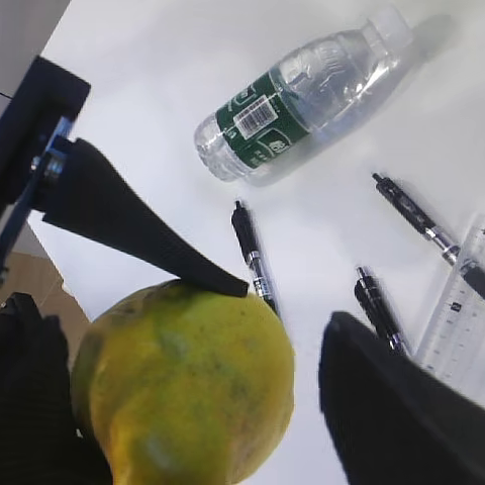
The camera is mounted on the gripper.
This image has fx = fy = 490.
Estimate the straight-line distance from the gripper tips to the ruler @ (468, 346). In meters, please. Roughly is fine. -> About 0.26 meters straight-line.
